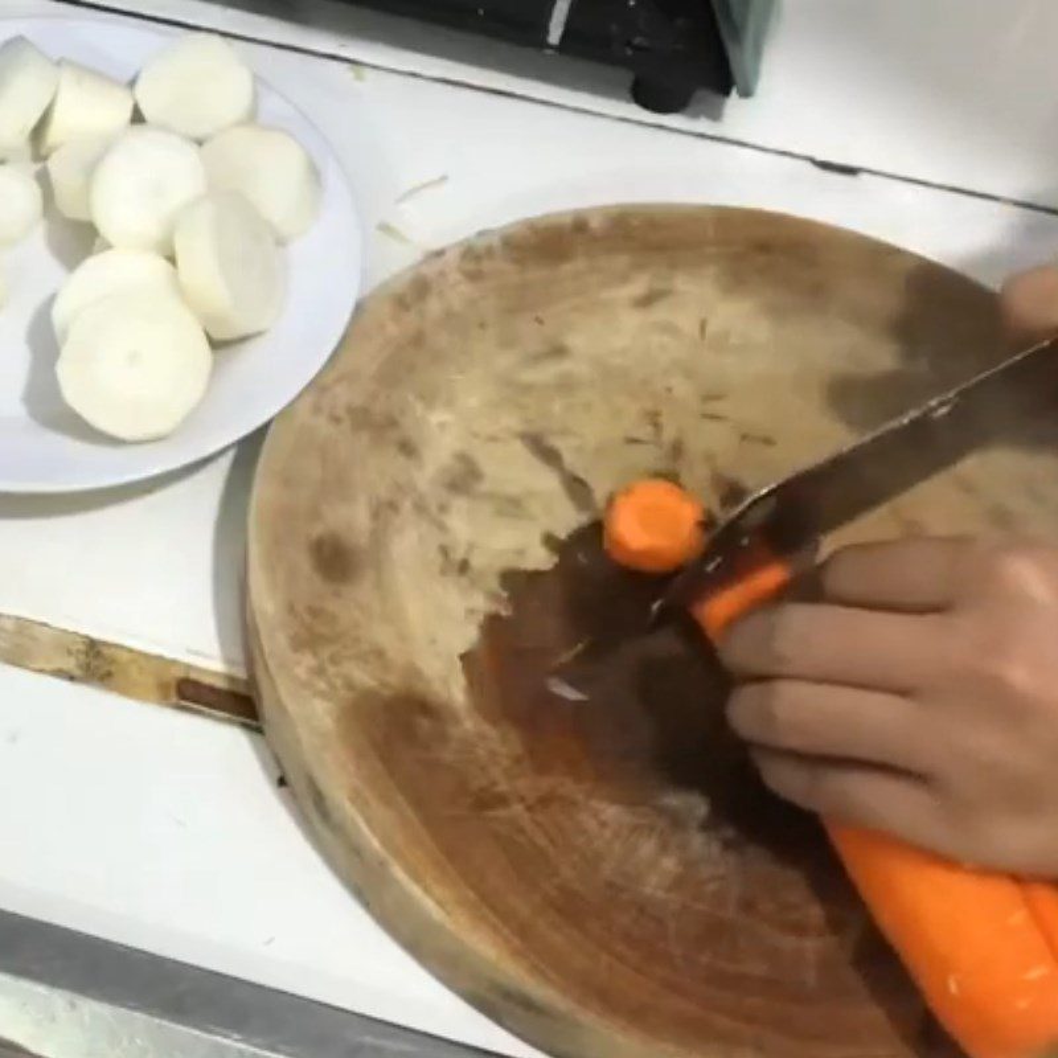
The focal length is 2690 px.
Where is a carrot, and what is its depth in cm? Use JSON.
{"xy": [653, 527], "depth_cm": 80.7}
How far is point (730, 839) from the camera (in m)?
0.769
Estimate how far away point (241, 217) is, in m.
0.817
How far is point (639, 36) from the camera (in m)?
0.920
